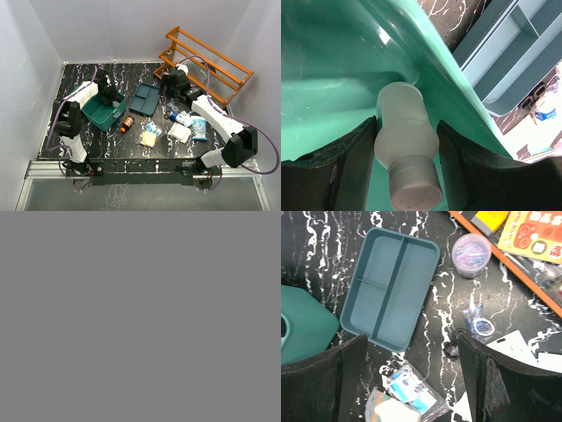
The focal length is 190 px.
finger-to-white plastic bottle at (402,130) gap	4 cm
